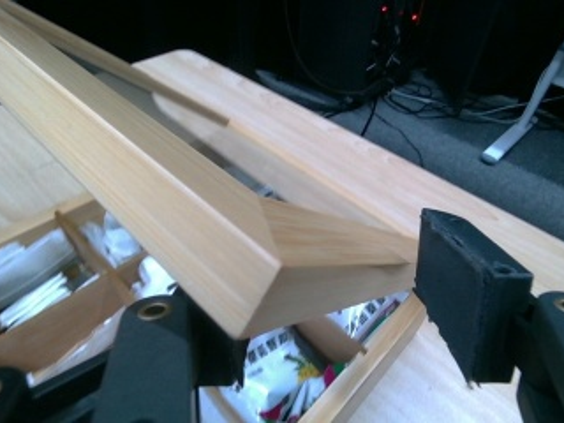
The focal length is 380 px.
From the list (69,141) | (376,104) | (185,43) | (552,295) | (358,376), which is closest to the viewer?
(552,295)

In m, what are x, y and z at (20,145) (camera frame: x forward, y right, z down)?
(0.443, -0.290, -0.074)

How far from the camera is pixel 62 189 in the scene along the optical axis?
39.5 centimetres

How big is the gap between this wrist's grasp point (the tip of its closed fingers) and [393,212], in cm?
29.5

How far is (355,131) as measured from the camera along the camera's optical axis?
165.3 centimetres

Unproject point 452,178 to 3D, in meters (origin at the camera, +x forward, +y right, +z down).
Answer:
(1.466, 0.670, -0.128)

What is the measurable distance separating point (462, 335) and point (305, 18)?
1642 mm

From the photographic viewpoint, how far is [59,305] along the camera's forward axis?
0.221 metres

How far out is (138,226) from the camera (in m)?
0.080

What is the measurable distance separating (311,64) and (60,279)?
5.175 feet

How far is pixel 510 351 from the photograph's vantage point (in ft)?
0.228

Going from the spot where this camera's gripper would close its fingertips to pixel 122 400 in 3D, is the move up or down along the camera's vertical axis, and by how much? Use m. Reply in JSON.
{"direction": "down", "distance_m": 0.018}

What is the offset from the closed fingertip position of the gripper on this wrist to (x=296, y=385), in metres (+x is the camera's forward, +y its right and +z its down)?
(0.094, -0.008, 0.087)

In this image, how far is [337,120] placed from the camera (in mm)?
1703

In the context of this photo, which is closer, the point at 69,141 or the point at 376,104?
the point at 69,141

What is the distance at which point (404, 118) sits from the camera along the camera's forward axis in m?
1.754

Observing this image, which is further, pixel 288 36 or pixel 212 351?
pixel 288 36

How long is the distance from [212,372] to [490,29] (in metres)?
1.639

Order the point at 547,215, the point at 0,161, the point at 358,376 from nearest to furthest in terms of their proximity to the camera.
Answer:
the point at 358,376 < the point at 0,161 < the point at 547,215

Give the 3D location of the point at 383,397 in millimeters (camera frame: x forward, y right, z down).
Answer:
(259, 70, 128)

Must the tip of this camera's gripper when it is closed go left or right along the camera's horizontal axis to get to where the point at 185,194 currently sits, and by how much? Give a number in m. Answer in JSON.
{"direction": "left", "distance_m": 0.033}

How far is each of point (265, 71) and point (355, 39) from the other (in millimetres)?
445

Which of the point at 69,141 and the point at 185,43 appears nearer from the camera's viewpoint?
the point at 69,141

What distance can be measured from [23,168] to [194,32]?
4.308 feet

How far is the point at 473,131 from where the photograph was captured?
1.707 meters

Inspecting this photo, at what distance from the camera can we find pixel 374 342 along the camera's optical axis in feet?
0.682

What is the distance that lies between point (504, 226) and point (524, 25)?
1.735 metres
